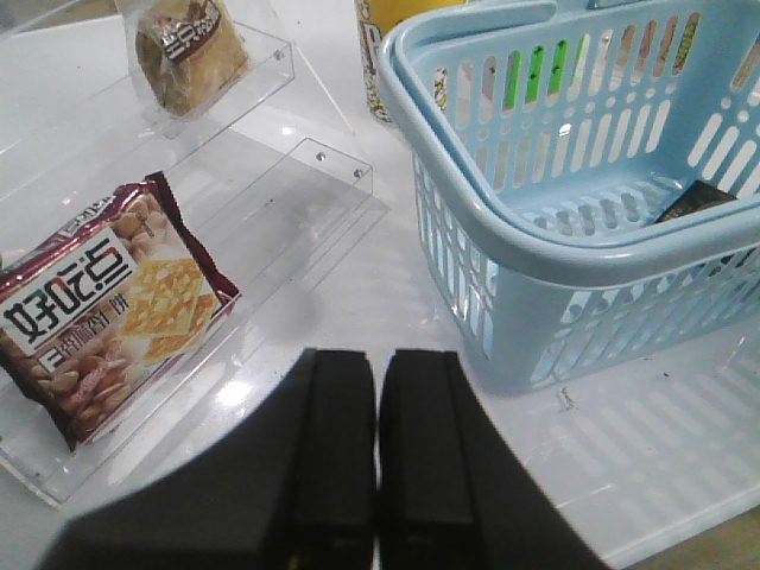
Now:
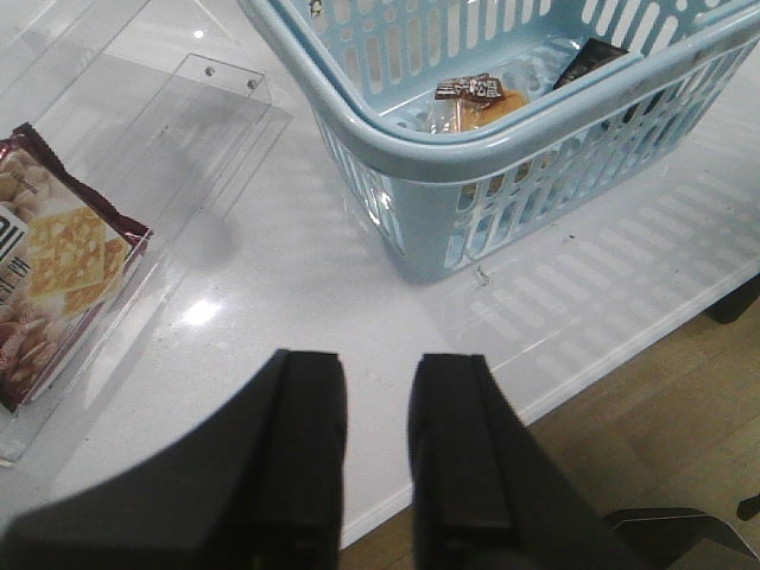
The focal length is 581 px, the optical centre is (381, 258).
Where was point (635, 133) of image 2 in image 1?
[749, 277]
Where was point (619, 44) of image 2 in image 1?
[726, 190]
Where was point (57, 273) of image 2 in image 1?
[150, 317]
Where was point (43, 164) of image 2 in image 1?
[164, 211]
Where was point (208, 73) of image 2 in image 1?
[319, 157]
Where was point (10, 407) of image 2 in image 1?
[70, 445]
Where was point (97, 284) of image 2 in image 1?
[182, 335]
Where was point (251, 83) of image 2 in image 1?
[357, 172]
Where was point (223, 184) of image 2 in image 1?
[315, 261]
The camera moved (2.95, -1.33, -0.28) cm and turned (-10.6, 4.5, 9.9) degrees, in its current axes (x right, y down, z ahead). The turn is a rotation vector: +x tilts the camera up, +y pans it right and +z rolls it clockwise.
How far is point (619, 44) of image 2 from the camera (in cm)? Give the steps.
Same point in image 1: (726, 190)
Lens distortion: small
Without the rotation = (726, 190) rotated by (10.6, -4.5, -9.9) degrees = (656, 27)
Parallax in x = 656 − 619 = 37 px
Pixels from centre = 656 − 381 = 275 px
Depth = (focal length × move right − pixels from centre × move ahead) / parallax = (581 × 2.95 − 275 × (-0.28)) / 37 = (1713.95 − (-77)) / 37 = 1790.95 / 37 = 48.4 cm
